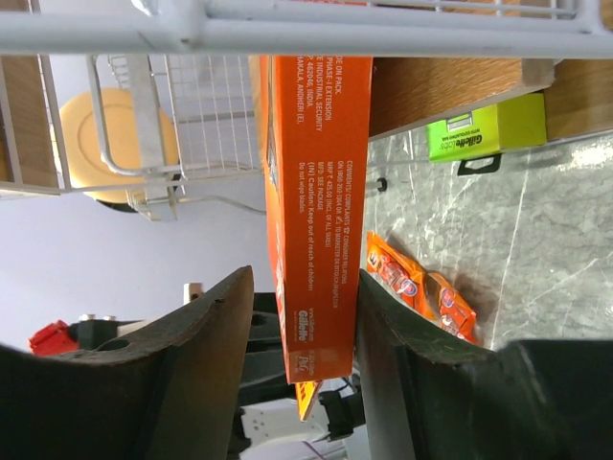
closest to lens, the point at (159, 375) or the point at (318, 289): The point at (159, 375).
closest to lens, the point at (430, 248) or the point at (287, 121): The point at (287, 121).
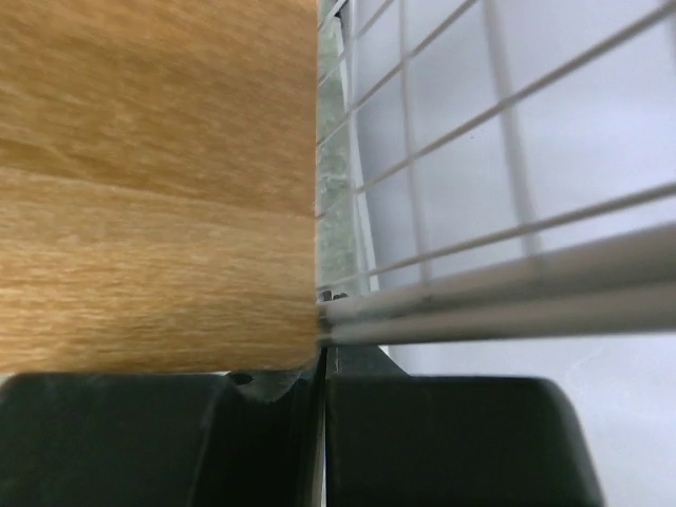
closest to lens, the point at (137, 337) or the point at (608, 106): The point at (137, 337).
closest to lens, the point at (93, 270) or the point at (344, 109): The point at (93, 270).
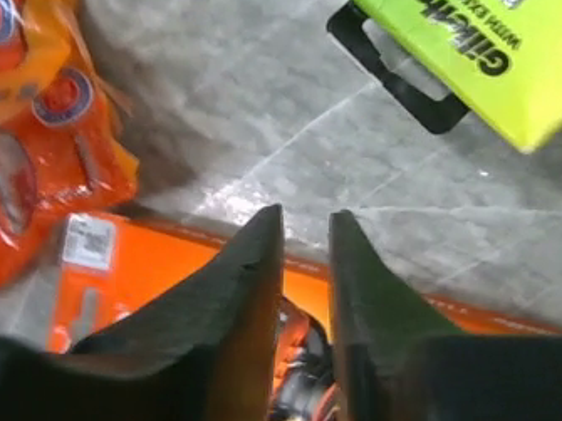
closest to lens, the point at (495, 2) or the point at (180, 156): The point at (495, 2).
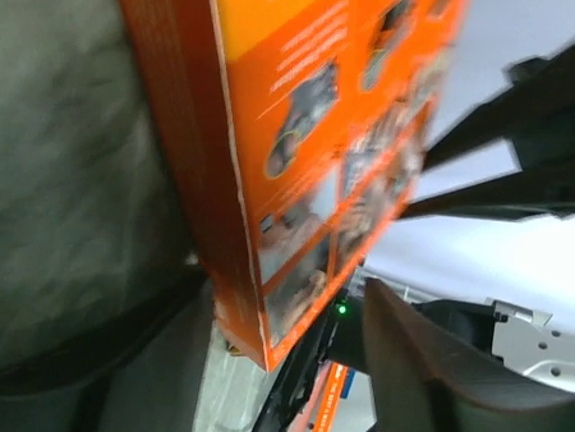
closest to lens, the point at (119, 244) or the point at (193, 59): The point at (193, 59).
